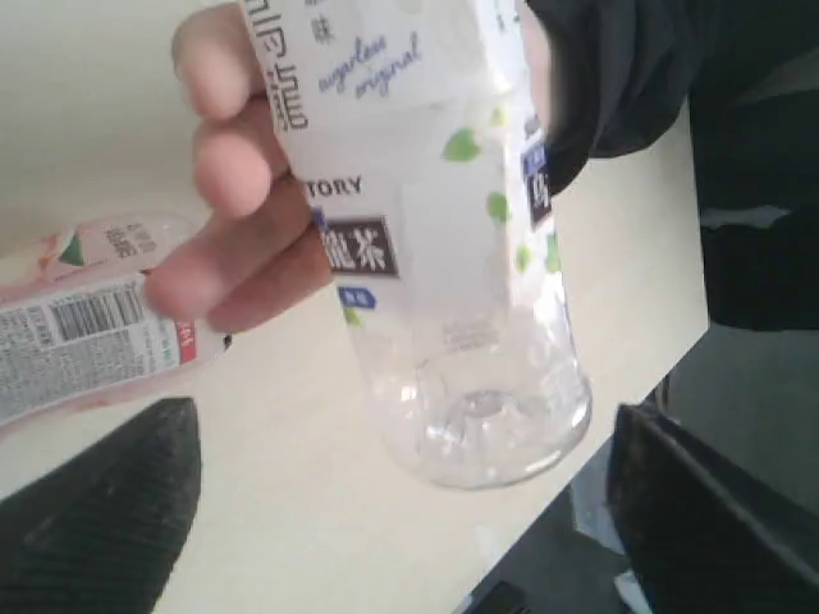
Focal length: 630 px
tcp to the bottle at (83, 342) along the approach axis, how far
Roughly 7.7 cm
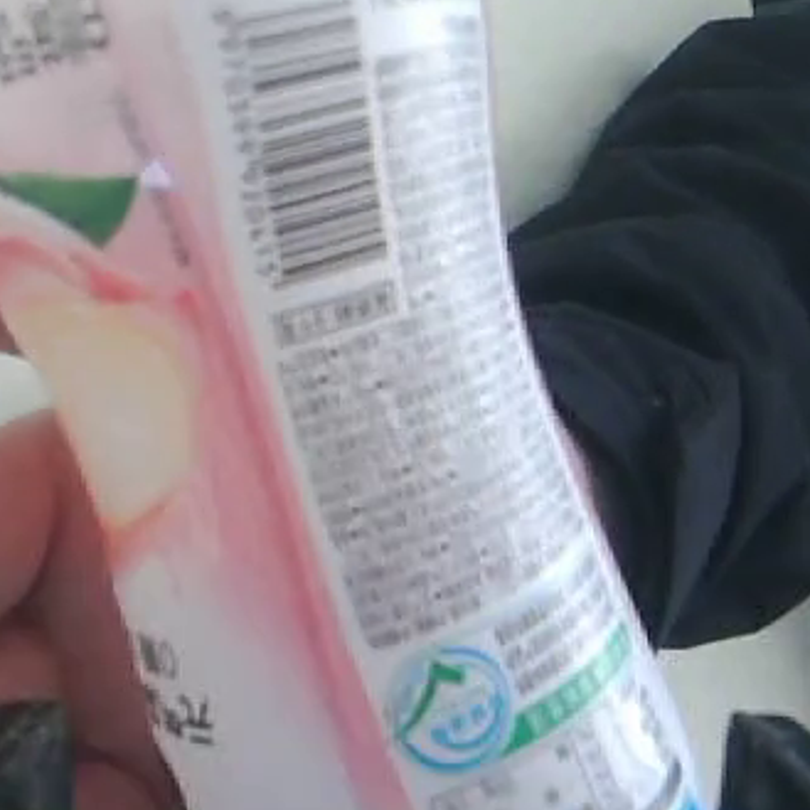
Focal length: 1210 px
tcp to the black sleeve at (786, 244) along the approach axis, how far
Roughly 28.4 cm
